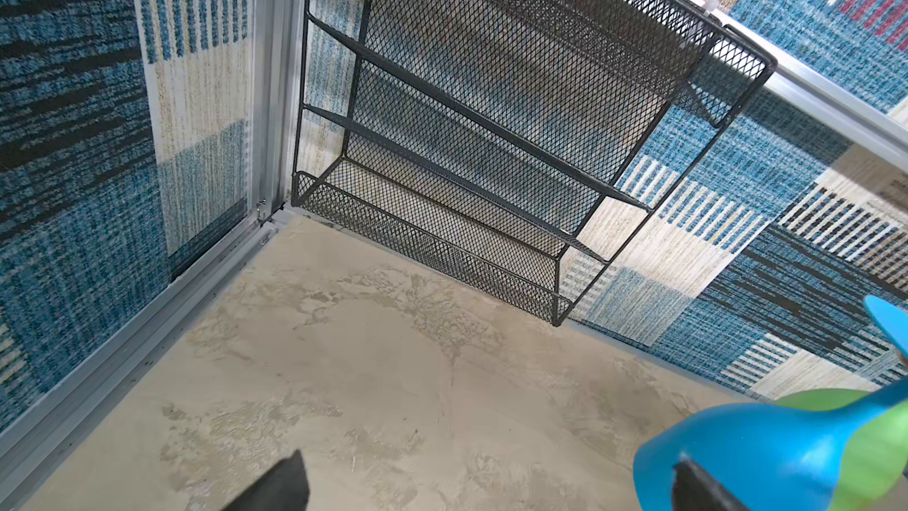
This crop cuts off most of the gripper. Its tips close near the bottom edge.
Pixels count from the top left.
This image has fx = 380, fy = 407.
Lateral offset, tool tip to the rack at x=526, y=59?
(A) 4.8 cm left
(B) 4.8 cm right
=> (B)
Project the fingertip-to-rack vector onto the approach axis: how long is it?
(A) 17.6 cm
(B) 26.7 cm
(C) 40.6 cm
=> (C)
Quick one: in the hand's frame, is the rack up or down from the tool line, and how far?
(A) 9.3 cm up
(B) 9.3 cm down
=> (A)
